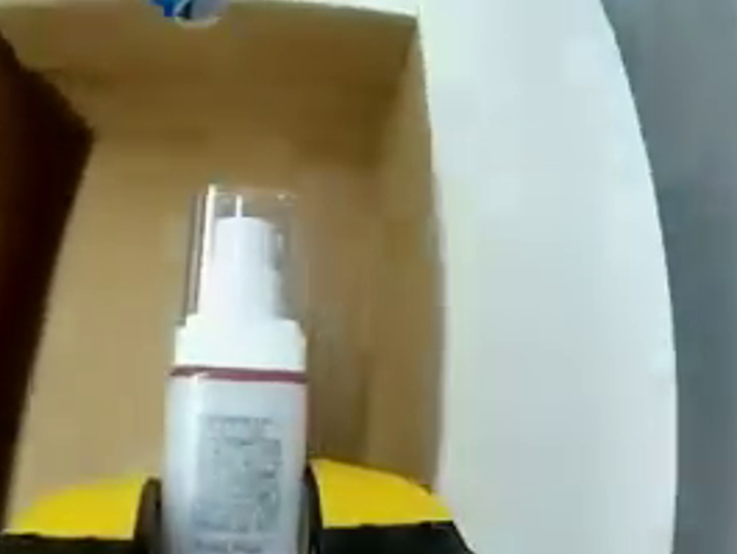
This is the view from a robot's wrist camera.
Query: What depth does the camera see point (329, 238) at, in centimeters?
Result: 24.0 centimeters.
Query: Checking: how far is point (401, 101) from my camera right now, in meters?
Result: 0.197 meters.
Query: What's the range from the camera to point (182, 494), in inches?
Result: 4.0 inches.
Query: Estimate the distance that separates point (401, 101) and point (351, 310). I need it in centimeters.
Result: 8.3 centimeters.
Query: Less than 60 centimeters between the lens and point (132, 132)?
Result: Yes.
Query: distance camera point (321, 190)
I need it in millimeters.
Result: 246 millimeters.
